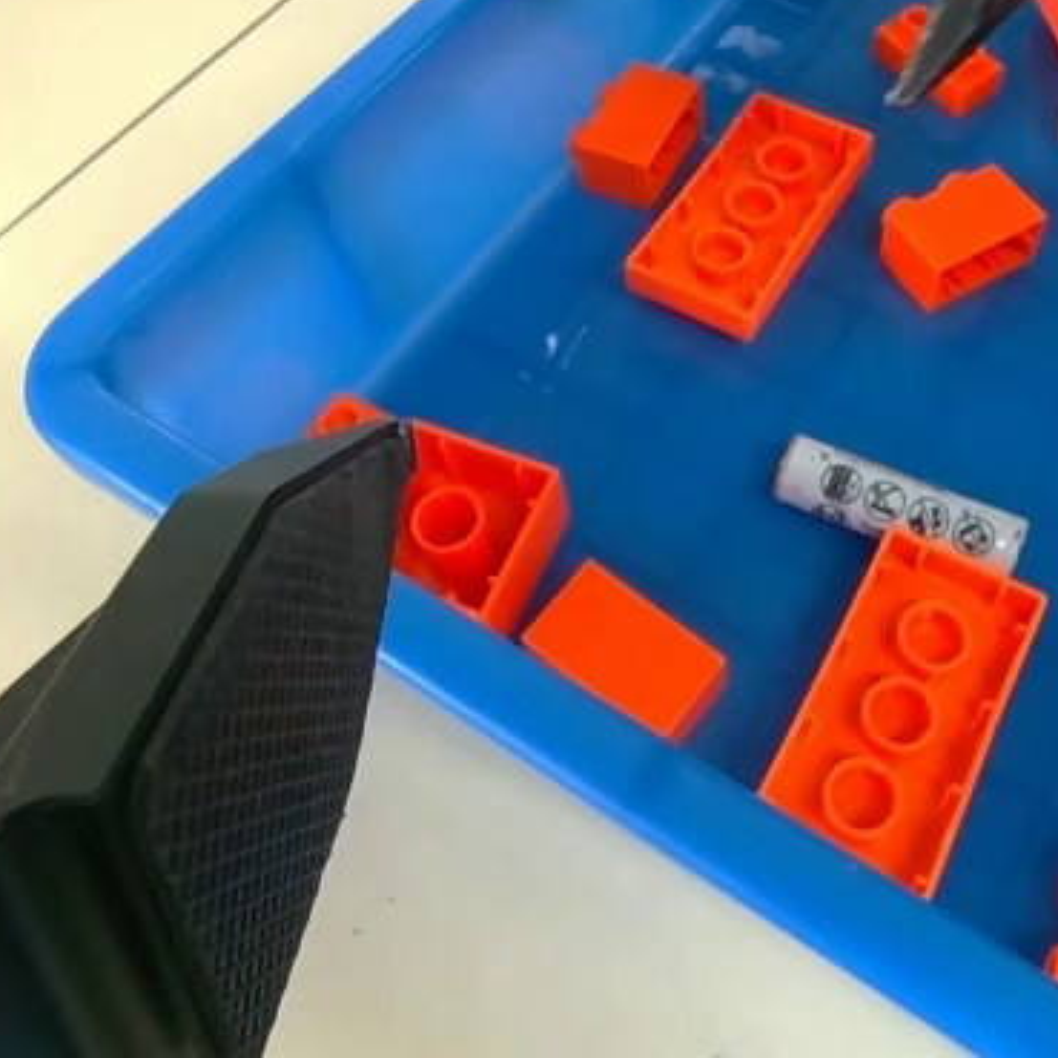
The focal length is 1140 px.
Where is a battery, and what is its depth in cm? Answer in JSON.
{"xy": [827, 483], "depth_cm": 20.7}
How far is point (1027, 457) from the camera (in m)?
0.220
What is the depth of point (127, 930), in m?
0.058
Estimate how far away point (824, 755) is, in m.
0.174
